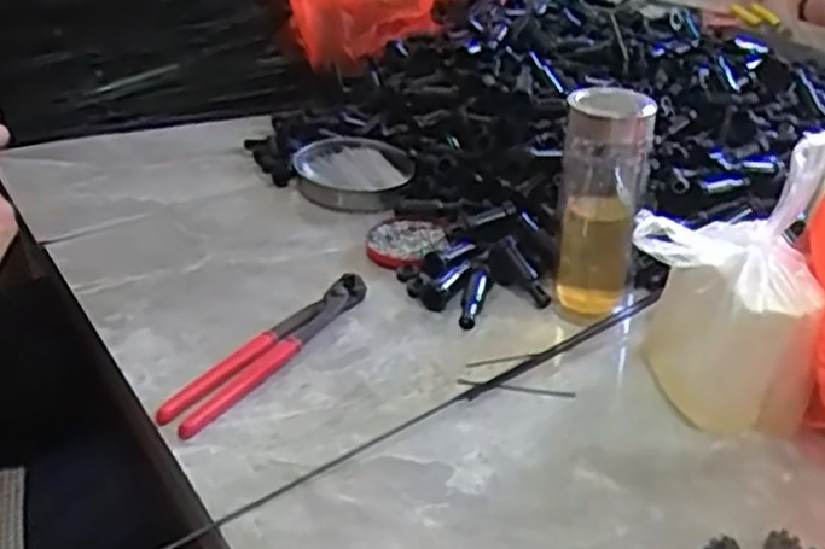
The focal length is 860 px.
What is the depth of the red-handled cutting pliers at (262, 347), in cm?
63.3
